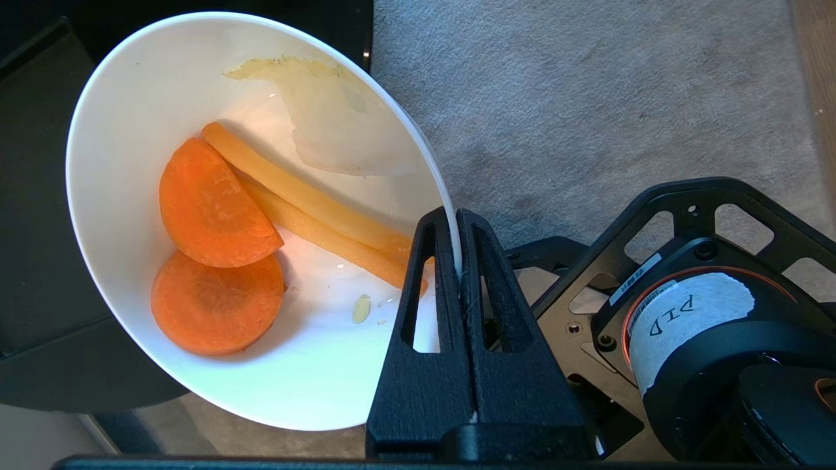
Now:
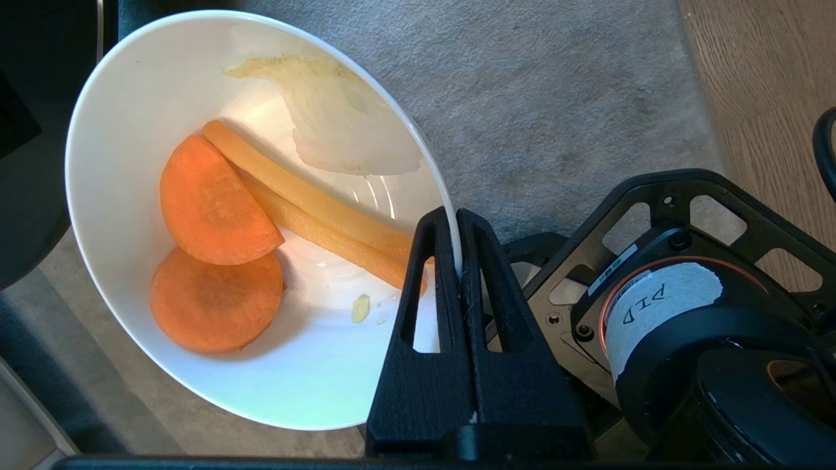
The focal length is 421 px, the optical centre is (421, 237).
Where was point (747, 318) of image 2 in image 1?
moved
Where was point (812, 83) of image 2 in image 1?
out of view
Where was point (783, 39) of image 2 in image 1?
out of view
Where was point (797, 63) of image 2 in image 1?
out of view
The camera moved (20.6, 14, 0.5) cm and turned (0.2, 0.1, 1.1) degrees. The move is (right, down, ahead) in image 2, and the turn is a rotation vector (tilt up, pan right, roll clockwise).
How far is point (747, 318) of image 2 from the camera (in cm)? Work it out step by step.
In image 1: it moved, so can't triangulate
Depth ≈ 18.0 cm
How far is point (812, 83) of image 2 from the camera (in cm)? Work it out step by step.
In image 1: out of view, so can't triangulate
Depth ≈ 63.6 cm
